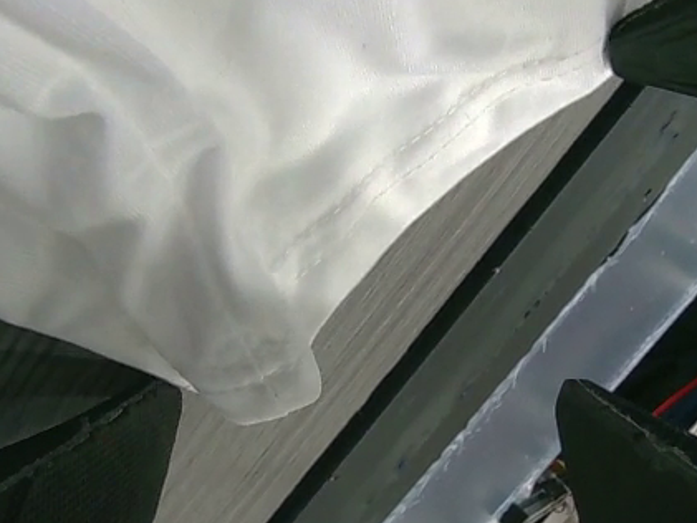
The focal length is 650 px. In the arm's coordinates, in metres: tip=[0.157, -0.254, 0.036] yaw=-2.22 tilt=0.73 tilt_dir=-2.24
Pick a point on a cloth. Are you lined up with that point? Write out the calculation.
Cloth: pixel (151, 126)
Spot straight below the gripper: (289, 308)
Error right in the picture ≈ -0.027 m
Error up in the picture ≈ 0.076 m
Picture right, in the arm's axes = (cos(yaw), sin(yaw)) = (cos(-2.22), sin(-2.22)) = (-0.605, -0.797)
Picture up, in the arm's axes = (-sin(yaw), cos(yaw)) = (0.797, -0.605)
Move = error right · picture right + error up · picture up = -0.027 · (-0.605, -0.797) + 0.076 · (0.797, -0.605) = (0.077, -0.024) m
Target = tip + move = (0.157, -0.254) + (0.077, -0.024) = (0.234, -0.278) m
Distance to move = √(0.077² + (-0.024)²) = 0.081 m
Lined up (within 0.02 m)? 0.081 ≥ 0.02, so no
